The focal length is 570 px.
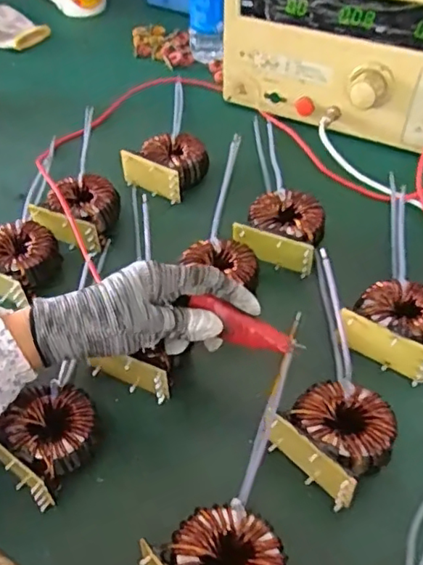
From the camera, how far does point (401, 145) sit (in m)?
0.680

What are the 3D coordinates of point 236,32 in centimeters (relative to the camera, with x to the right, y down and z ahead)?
(2.7, -29.0, 72.1)

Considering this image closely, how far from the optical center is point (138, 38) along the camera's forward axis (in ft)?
2.946

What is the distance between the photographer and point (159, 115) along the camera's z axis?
768mm

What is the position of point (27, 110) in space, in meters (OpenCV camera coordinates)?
(-0.238, -0.216, 0.750)

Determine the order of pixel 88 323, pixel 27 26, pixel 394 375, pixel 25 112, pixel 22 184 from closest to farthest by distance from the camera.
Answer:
pixel 88 323 < pixel 394 375 < pixel 22 184 < pixel 25 112 < pixel 27 26

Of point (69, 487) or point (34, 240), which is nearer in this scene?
point (69, 487)

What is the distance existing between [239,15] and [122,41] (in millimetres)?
264

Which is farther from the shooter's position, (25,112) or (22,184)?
(25,112)

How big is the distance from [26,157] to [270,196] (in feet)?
0.967

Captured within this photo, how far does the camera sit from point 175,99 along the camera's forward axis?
0.779m

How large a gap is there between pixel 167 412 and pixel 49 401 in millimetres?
91

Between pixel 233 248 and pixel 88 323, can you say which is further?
pixel 233 248

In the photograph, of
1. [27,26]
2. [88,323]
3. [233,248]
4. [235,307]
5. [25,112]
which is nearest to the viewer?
[88,323]

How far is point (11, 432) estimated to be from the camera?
383mm

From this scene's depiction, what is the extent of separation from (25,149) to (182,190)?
203 millimetres

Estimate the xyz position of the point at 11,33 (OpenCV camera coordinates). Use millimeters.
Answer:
(-316, -384, 927)

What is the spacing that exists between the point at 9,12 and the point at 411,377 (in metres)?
0.883

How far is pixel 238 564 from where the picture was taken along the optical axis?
1.071ft

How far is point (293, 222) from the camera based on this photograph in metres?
0.549

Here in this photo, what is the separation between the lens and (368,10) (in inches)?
24.75

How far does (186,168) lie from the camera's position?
2.094 feet

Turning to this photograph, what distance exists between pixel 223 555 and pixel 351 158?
0.490 m
